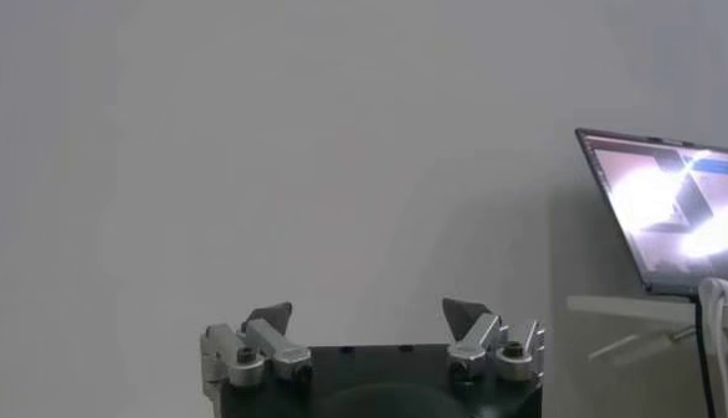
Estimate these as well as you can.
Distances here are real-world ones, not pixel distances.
Length of the straight line joining the spot at (459, 186) and the spot at (639, 247)?
Answer: 267 millimetres
What's the distance to the spot at (203, 106) from the camera position?
Answer: 582 millimetres
So how far away from us is the spot at (688, 365) in this picture?
Answer: 587 millimetres
How far is the spot at (199, 223) to the spot at (409, 67)?
Answer: 421 millimetres
